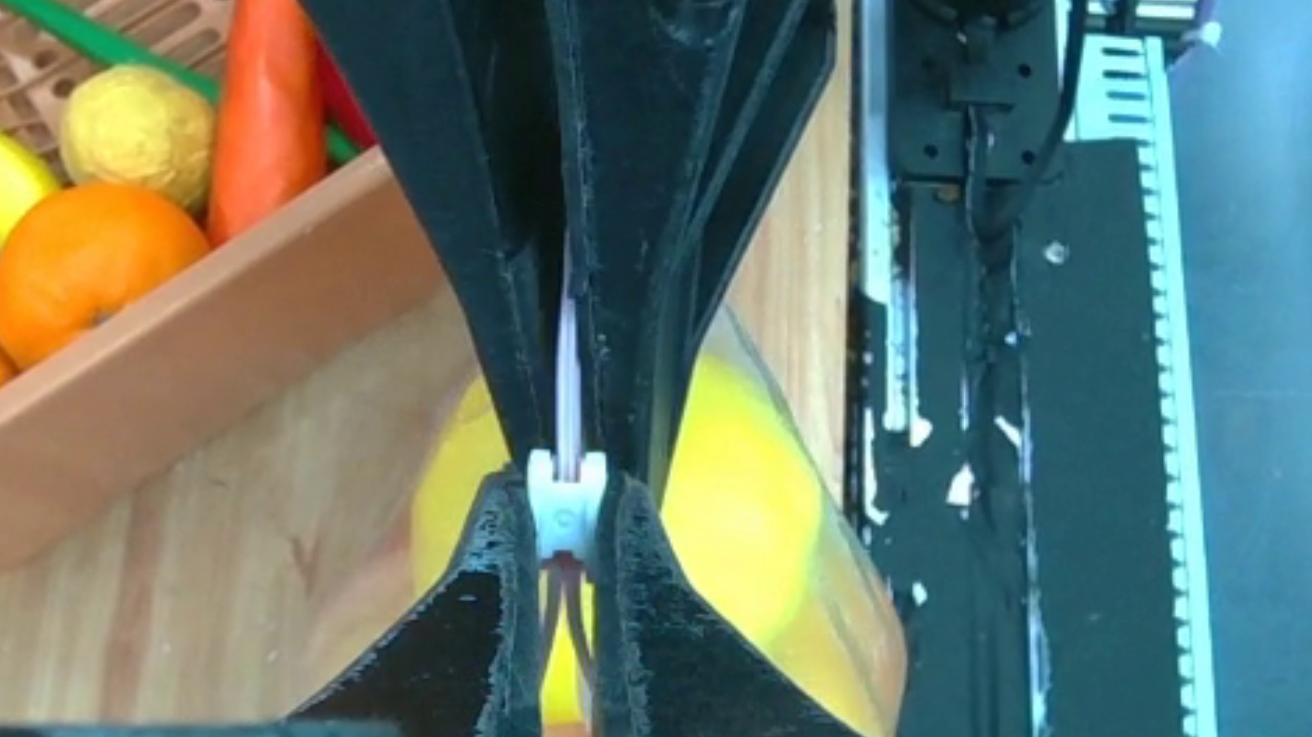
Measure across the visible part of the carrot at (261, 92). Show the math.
True size ≈ 3.6 cm
Endpoints: (223, 88), (326, 100)
Size in the image = √((326 − 223)² + (100 − 88)²) = 104 px
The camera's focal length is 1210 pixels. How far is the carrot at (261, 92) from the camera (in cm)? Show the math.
Distance = focal length × true size / size in the image = 1210 × 3.6 / 104 = 41.9 cm
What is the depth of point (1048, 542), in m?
0.456
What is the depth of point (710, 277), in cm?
16.9
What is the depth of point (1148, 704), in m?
0.440
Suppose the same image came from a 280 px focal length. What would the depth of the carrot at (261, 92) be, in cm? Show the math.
Distance = focal length × true size / size in the image = 280 × 3.6 / 104 = 9.7 cm
